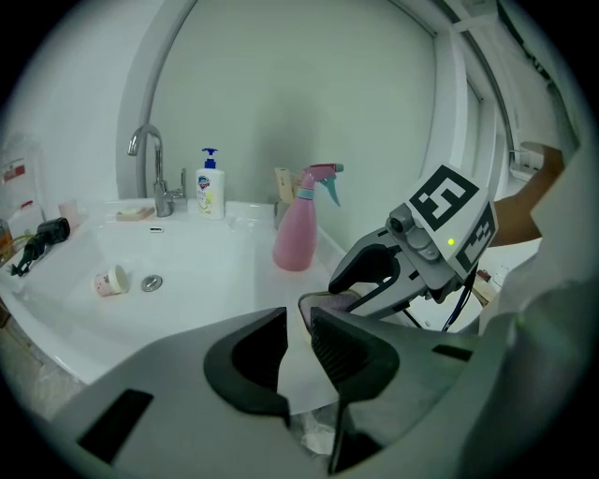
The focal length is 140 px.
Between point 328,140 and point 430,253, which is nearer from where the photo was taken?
point 430,253

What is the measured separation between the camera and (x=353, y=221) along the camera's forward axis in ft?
2.57

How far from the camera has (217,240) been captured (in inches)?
12.36

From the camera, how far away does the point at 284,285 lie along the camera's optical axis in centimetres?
23.7

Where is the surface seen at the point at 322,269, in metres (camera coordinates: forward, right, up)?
(0.297, 0.050, -0.068)

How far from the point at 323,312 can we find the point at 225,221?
0.41 meters

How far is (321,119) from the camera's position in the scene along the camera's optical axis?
20.02 inches

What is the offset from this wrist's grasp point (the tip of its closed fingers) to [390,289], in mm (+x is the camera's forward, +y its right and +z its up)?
(14, 85, 1)

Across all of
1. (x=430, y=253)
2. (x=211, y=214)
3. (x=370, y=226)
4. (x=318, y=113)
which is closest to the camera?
(x=430, y=253)

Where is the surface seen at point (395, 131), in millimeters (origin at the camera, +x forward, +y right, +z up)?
(586, 537, 599)

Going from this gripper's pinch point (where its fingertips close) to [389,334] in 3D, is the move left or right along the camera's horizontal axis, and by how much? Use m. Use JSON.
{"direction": "right", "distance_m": 0.035}

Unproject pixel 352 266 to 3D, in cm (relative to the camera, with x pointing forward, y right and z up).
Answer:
(18.1, 7.1, -3.7)

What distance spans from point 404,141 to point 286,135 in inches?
27.48

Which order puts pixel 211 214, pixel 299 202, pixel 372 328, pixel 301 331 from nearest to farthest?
1. pixel 372 328
2. pixel 301 331
3. pixel 299 202
4. pixel 211 214

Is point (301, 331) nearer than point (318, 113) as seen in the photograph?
Yes

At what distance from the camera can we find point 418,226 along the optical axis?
4.61 inches

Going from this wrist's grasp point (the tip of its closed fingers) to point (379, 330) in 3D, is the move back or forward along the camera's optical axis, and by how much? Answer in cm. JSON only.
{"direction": "back", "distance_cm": 5.1}

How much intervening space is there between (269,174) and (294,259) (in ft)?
1.50

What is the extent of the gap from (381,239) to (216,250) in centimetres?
31.0

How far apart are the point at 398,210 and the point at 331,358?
148mm

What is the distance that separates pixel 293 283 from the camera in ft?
0.81

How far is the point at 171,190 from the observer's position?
1.116ft

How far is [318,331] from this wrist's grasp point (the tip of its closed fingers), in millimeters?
25

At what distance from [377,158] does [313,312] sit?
0.84 meters

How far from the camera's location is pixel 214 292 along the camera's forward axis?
19.1cm

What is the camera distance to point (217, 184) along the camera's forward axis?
1.154ft

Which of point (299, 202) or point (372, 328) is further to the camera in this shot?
point (299, 202)
